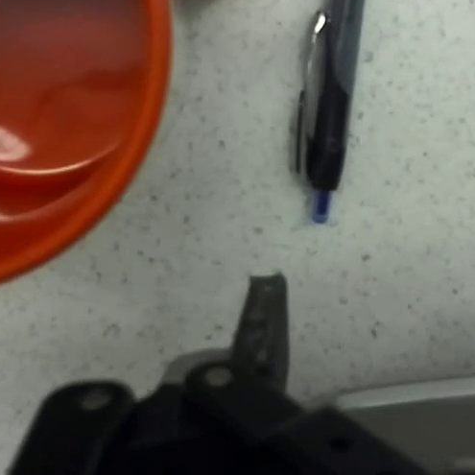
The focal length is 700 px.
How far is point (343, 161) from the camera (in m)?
0.21
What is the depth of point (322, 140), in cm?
20.4
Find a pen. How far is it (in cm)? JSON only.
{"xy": [324, 106], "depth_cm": 20.4}
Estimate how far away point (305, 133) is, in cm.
20.7
